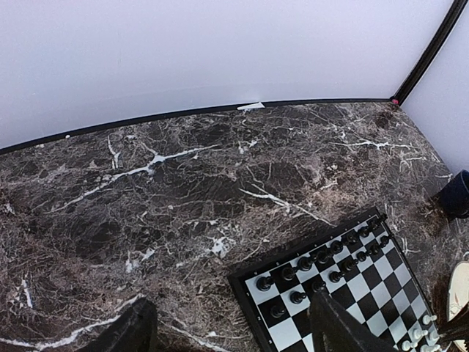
**If I'm looking through this camera, how far away is the white pawn located at (427, 319)? Use cm. Leave out the unit.**
26.5

**The black chessmen located at (264, 282) left of the gripper? True or false?**
False.

**Work out how far the gripper fingertips are from the board located at (382, 293). Use cm. Leave out the unit.**
31.8

**I'm aiming for the white pawn located at (427, 319): left or right from here?**
right

**how far is the black chessmen located at (264, 282) in front of gripper along the direction its pointing
Use cm. Leave out the unit.**
13.1

